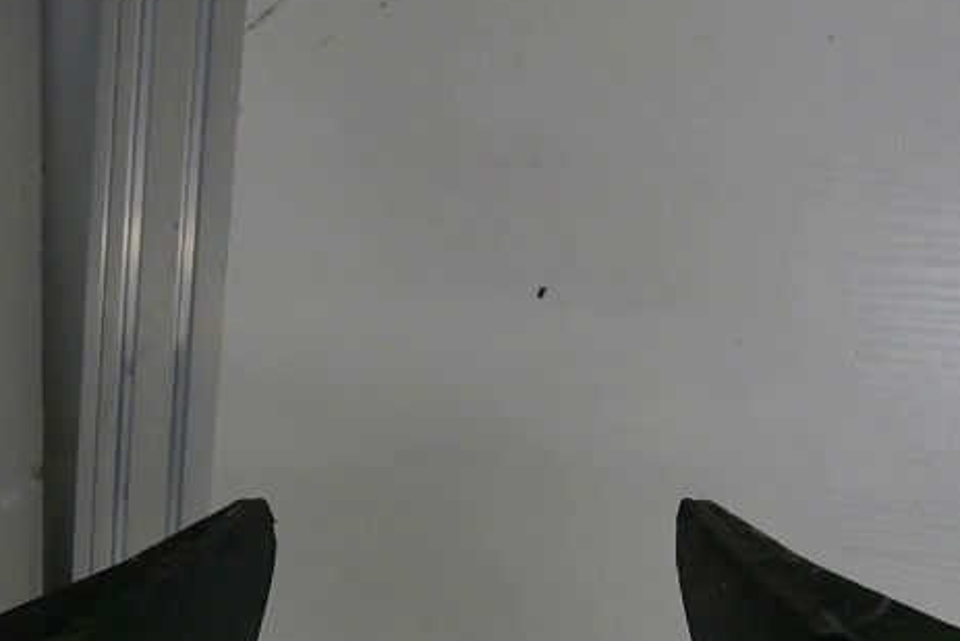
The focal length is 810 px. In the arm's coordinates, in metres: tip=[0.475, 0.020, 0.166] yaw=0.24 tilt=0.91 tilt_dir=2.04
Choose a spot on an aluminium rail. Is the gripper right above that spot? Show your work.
Aluminium rail: at (144, 231)
Going straight down, the gripper lands at: (601, 468)
Offset right in the picture ≈ -0.206 m
Offset up in the picture ≈ 0.103 m
Picture right, in the arm's axes = (cos(yaw), sin(yaw)) = (cos(0.24), sin(0.24)) = (0.971, 0.238)
Picture up, in the arm's axes = (-sin(yaw), cos(yaw)) = (-0.238, 0.971)
Move = offset right · picture right + offset up · picture up = -0.206 · (0.971, 0.238) + 0.103 · (-0.238, 0.971) = (-0.225, 0.051) m
New position = tip + move = (0.475, 0.020) + (-0.225, 0.051) = (0.250, 0.071) m
Length of the move = √((-0.225)² + 0.051²) = 0.231 m
Lined up (within 0.02 m)? 0.231 ≥ 0.02, so no
